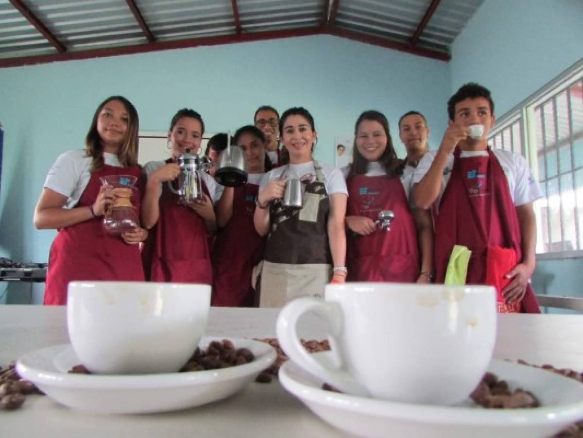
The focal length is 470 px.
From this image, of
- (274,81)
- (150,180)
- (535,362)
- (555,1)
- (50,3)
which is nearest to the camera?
(535,362)

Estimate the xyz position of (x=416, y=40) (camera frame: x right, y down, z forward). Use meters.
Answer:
(1.13, -1.62, 4.26)

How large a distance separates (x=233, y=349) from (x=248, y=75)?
4.10 m

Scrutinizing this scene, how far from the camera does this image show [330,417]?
0.28m

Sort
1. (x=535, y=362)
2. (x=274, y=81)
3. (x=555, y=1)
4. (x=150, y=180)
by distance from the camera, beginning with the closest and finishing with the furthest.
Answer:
(x=535, y=362) → (x=150, y=180) → (x=555, y=1) → (x=274, y=81)

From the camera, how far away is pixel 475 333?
0.30 m

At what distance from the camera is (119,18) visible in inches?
153

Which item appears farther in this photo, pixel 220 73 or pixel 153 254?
pixel 220 73

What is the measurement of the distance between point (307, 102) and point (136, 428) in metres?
4.10

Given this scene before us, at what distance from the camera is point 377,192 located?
1.63m

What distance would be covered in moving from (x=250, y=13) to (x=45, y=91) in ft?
6.32

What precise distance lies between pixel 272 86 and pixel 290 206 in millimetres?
3004

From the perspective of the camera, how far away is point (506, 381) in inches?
14.3

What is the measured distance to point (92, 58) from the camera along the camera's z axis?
13.8 feet

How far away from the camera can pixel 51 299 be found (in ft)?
4.55

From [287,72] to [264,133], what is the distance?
2.39 m

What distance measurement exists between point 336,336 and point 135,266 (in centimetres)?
122

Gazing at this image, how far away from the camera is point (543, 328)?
0.82 metres

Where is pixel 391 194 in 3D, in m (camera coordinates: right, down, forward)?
(0.34, -0.08, 1.61)

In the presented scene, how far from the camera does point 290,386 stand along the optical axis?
11.7 inches

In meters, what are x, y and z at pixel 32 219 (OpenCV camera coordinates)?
(-2.22, 0.00, 4.02)

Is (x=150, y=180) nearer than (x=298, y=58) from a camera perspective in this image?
Yes

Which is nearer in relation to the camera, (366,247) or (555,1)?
(366,247)
